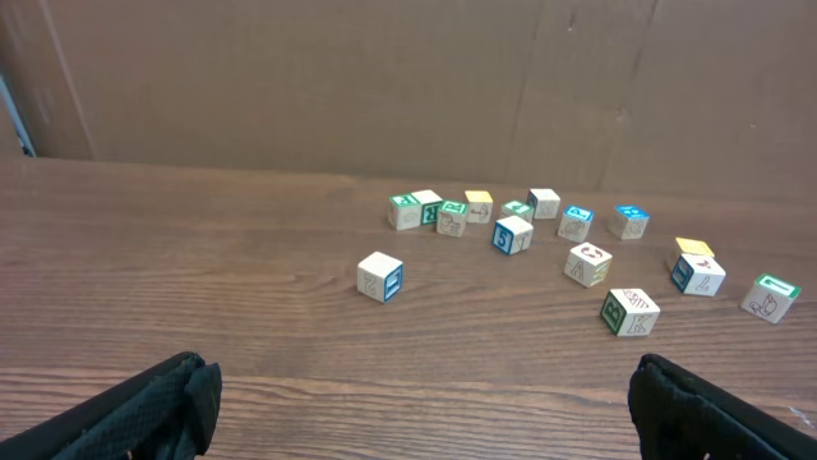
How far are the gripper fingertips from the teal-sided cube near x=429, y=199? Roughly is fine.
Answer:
roughly 40 centimetres
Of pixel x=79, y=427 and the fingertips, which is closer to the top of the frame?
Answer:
the fingertips
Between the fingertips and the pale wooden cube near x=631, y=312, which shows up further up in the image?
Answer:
the pale wooden cube near x=631, y=312
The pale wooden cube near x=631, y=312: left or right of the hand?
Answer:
right
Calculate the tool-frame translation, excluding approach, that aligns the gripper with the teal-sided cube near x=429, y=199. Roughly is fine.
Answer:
2 centimetres right, 11 centimetres down
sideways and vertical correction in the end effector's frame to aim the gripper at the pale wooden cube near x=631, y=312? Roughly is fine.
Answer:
18 centimetres right, 14 centimetres down
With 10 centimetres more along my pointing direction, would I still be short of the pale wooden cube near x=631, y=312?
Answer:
yes
